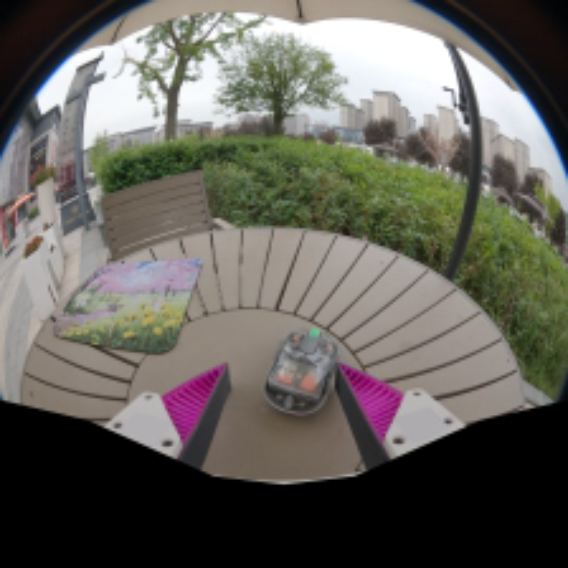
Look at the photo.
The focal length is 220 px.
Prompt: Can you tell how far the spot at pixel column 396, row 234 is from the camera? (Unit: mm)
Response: 1399

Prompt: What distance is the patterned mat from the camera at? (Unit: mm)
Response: 284

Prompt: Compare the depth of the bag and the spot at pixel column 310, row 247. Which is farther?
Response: Not in frame.

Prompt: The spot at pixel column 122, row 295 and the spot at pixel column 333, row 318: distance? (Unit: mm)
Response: 334

